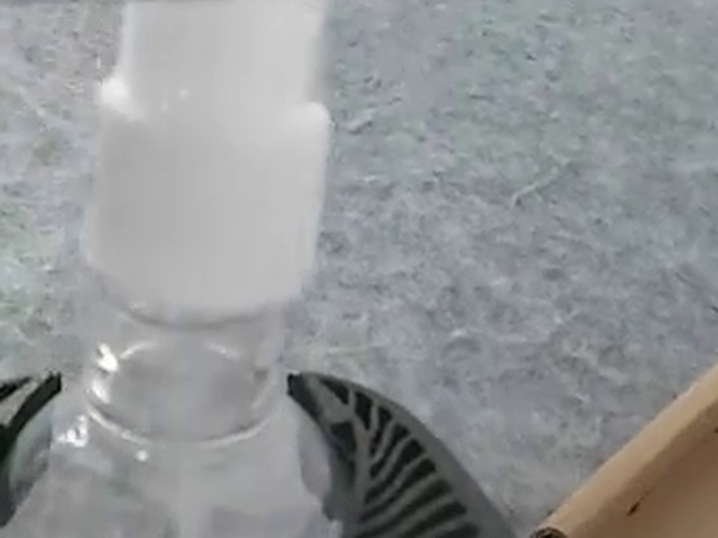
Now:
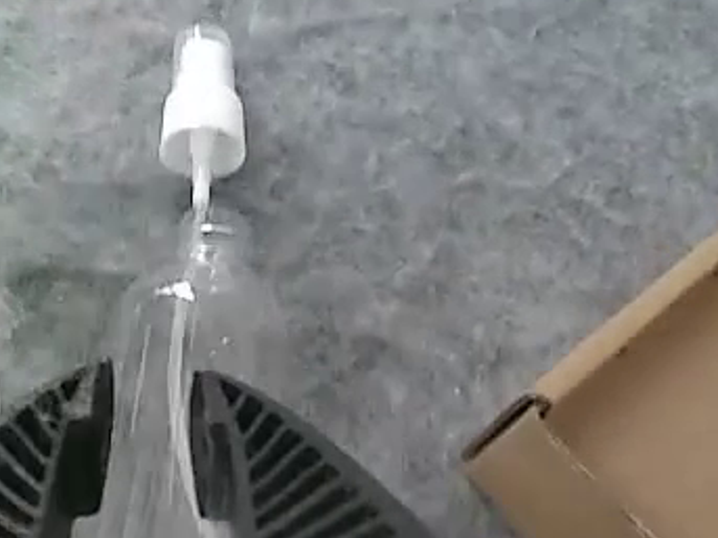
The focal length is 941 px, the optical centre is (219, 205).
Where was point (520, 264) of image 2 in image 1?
[519, 421]
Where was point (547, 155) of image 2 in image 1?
[538, 314]
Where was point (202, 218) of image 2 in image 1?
moved
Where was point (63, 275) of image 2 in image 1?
hidden
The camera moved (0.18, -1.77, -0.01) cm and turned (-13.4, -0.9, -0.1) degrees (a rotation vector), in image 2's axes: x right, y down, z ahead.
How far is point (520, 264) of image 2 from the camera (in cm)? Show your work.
Match in image 1: (519, 421)
Lens distortion: small
Corrected for the turn = (519, 421) rotated by (13.4, 0.9, 0.1) degrees = (527, 198)
Parallax in y = 198 − 264 = -66 px
Pixels from centre = 198 − 205 = -7 px
Depth = (focal length × move down − pixels from centre × move ahead) ÷ parallax = (941 × (-1.77) − (-7) × (-0.01)) ÷ (-66) = (-1665.57 − 0.07) ÷ (-66) = -1665.64 ÷ (-66) = 25.2 cm
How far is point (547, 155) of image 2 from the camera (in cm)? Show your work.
Match in image 1: (538, 314)
Lens distortion: small
Corrected for the turn = (538, 314) rotated by (13.4, 0.9, 0.1) degrees = (555, 93)
Parallax in y = 93 − 155 = -62 px
Pixels from centre = 93 − 205 = -112 px
Depth = (focal length × move down − pixels from centre × move ahead) ÷ parallax = (941 × (-1.77) − (-112) × (-0.01)) ÷ (-62) = (-1665.57 − 1.12) ÷ (-62) = -1666.69 ÷ (-62) = 26.9 cm
